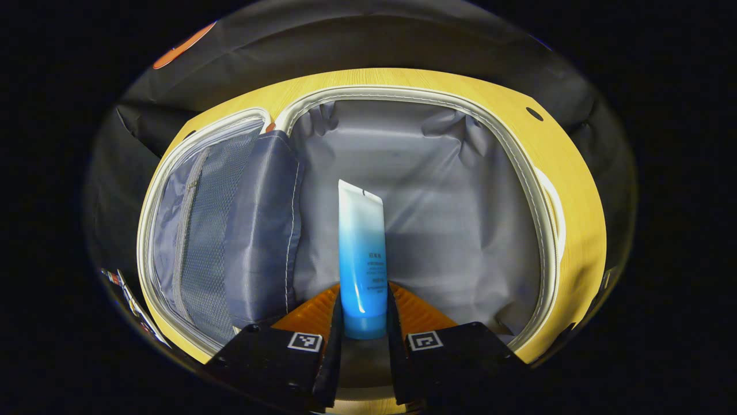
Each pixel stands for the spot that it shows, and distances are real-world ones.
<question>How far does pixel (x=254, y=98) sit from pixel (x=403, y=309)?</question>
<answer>48.0 centimeters</answer>
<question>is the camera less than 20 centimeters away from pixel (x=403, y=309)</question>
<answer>yes</answer>
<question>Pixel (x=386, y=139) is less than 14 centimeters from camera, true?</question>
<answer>no</answer>
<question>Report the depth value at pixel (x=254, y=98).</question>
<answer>27.2 centimeters</answer>
